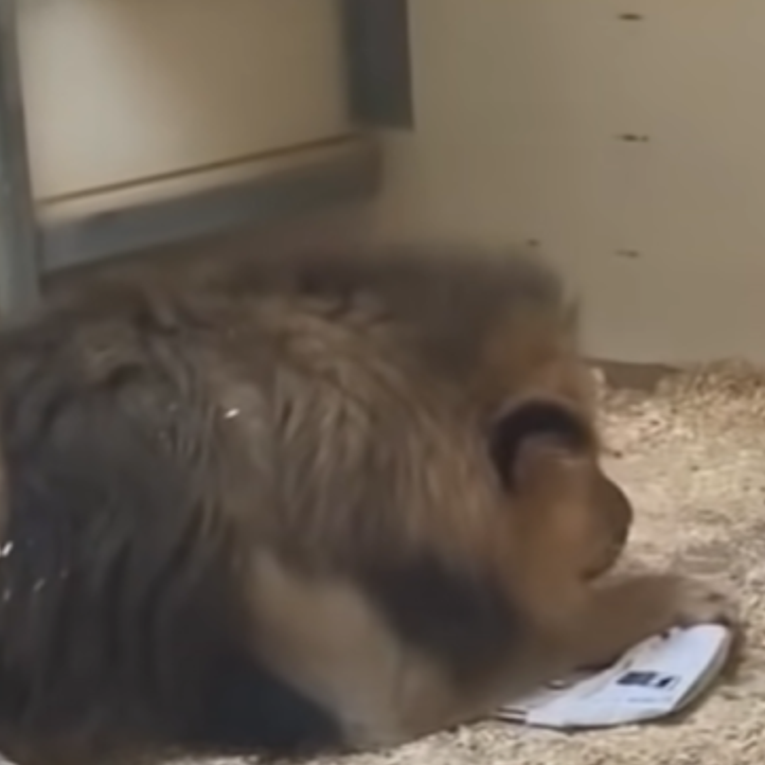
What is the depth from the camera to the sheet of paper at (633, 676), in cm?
225.2
